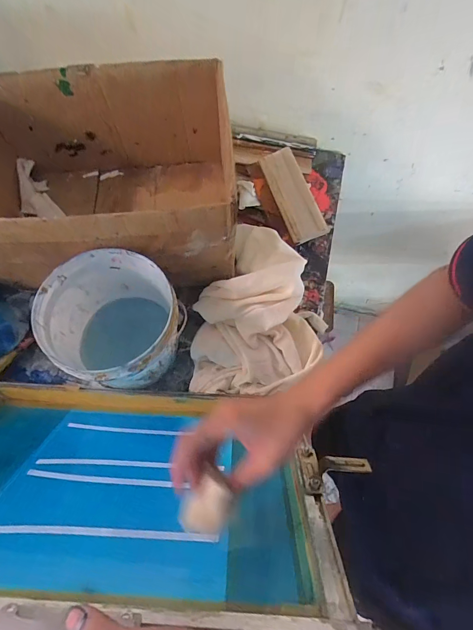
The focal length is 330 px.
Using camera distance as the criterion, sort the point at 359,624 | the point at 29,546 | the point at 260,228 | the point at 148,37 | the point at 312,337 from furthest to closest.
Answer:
the point at 148,37 → the point at 260,228 → the point at 312,337 → the point at 29,546 → the point at 359,624

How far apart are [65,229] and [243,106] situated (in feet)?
1.979

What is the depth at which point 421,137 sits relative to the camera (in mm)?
859

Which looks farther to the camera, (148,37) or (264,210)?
(148,37)

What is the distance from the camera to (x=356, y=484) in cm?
49.7

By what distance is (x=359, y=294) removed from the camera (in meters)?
1.539

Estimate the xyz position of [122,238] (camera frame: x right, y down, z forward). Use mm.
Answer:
(-190, -127, 548)

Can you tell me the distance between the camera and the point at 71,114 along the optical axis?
0.732 meters

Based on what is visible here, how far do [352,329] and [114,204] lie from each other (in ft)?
4.123

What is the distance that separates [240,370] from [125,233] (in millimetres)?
321

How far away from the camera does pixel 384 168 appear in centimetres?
95.9

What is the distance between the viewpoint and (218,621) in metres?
0.278

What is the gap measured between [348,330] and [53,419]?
1399 millimetres

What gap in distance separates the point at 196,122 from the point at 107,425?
0.673 m

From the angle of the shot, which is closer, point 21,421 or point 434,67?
point 21,421

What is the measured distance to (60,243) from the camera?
552mm

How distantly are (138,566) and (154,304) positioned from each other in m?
0.465

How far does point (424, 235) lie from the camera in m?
1.126

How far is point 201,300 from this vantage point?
0.674 m

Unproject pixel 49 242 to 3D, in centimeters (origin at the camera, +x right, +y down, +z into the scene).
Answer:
(-31.0, -12.0, 54.6)

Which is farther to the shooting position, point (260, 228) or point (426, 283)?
point (260, 228)

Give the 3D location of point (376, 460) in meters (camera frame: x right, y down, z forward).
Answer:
(0.212, 0.219, 0.497)

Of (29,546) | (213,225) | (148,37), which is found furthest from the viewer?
(148,37)
